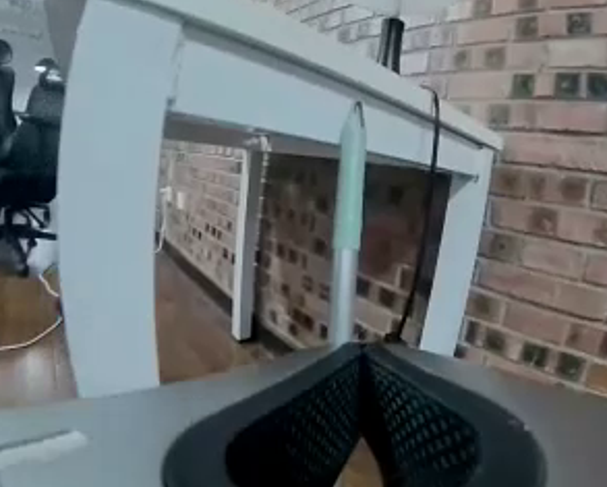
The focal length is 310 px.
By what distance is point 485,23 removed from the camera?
45.2 centimetres

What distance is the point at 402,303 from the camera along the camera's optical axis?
0.675 meters

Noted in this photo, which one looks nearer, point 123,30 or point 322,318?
point 123,30

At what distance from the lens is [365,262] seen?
0.746 metres

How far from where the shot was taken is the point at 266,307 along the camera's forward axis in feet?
3.651

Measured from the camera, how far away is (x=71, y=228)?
0.465 feet

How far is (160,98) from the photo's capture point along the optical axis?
0.480 feet

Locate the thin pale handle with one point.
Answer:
[349,210]

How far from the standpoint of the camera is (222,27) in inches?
5.77

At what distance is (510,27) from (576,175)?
1.018ft

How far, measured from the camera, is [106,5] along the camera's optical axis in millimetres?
113

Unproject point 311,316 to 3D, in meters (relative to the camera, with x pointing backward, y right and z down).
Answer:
(-0.925, 0.022, 0.213)

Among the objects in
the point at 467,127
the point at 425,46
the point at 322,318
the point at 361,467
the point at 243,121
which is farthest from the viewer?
the point at 322,318

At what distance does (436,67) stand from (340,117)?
1.606ft

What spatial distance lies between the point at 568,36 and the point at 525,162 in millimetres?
247

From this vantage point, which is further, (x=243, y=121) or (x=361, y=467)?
(x=361, y=467)

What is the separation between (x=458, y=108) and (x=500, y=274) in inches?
13.18

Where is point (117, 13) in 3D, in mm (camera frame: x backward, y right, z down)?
(-117, -94, -103)
